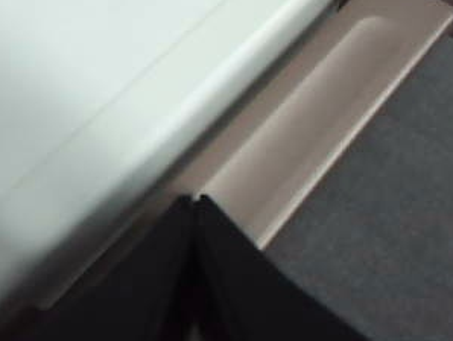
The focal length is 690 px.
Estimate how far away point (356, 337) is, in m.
0.081
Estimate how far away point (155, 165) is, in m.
0.141
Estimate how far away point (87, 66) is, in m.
0.143
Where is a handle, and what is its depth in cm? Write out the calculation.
Pixel: (318, 110)
Endpoints: (277, 72), (353, 137)
Apparent size = sqrt((353 - 277)**2 + (137 - 72)**2) = 100 px
Real size ~ 2.3 cm
Depth = focal length * real size / apparent size = 690 * 2.3 / 100 = 15.9 cm
